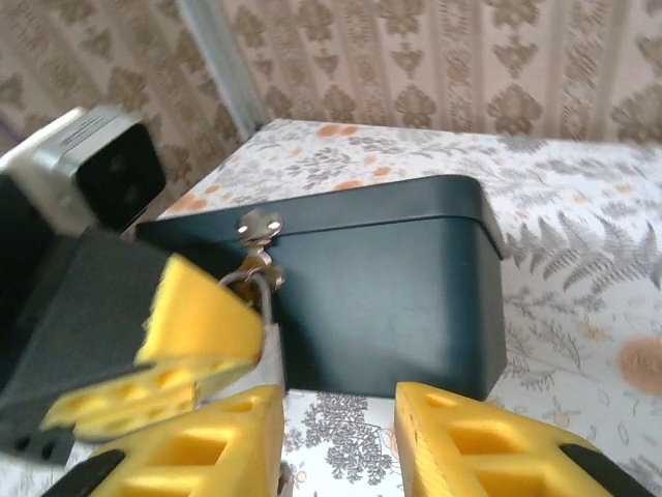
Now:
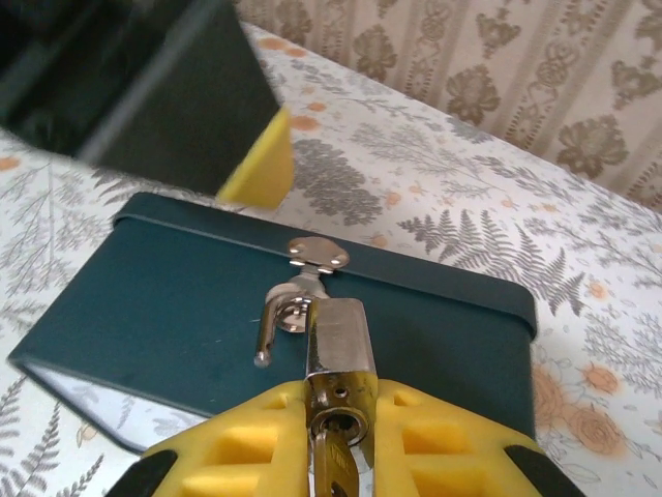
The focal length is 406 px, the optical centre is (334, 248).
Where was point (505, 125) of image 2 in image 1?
[555, 126]
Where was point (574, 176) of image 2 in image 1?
[642, 149]
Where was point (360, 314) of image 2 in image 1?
moved
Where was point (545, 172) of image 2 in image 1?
[610, 156]
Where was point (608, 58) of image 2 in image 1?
[630, 39]
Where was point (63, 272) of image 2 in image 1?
hidden
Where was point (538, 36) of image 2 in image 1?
[555, 45]
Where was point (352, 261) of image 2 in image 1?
moved
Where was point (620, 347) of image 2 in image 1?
out of view
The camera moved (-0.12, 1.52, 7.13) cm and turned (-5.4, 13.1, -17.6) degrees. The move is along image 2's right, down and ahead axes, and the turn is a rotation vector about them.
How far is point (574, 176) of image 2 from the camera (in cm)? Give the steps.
Same point in image 1: (642, 149)
Lens distortion: small
With the camera's turn undone = (642, 149) rotated by (5.4, -13.1, 17.6) degrees = (538, 198)
Disparity in x = 538 - 574 = -36 px
Pixels from centre = 538 - 334 = 204 px
Depth = (focal length * move right - pixels from centre * move ahead) / disparity = (406 * (-0.12) - 204 * 7.13) / (-36) = (-48.72 - 1454.52) / (-36) = -1503.24 / (-36) = 41.8 cm
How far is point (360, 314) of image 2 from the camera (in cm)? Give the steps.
Same point in image 1: it moved, so can't triangulate
Depth ≈ 9.4 cm
